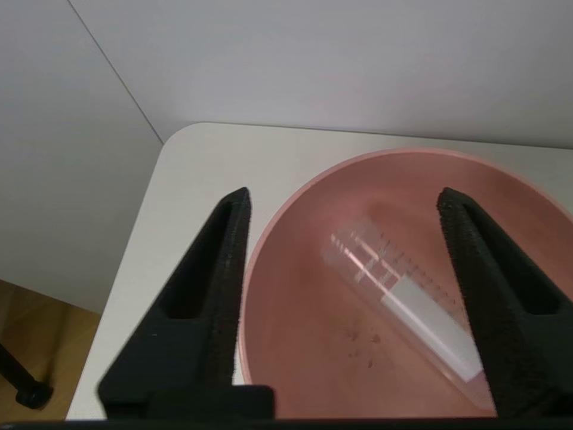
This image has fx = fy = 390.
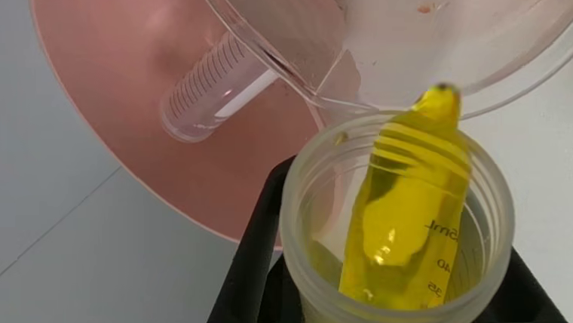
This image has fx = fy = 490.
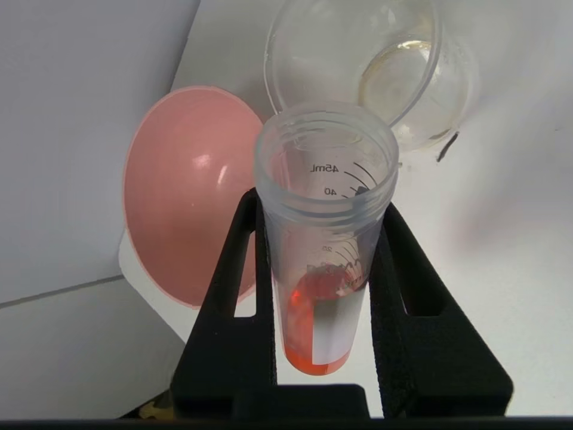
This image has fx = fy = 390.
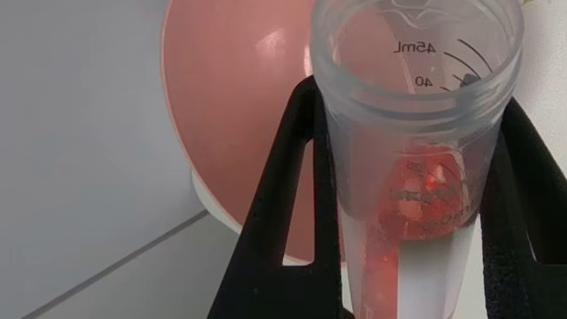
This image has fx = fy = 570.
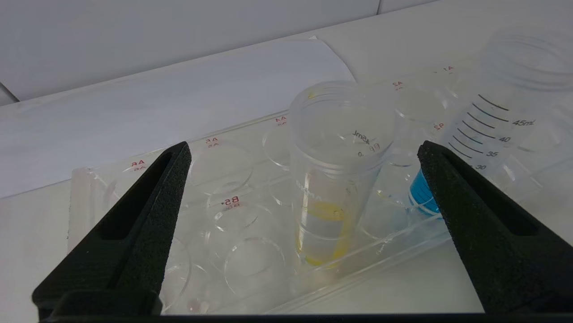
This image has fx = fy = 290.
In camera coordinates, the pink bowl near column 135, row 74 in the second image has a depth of 26 cm.
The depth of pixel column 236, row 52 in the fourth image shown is 30 cm.
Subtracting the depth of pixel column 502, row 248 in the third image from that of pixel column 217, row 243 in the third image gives 9 cm.
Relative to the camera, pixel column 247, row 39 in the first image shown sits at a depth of 21 cm.
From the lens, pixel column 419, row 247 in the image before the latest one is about 11 cm away.
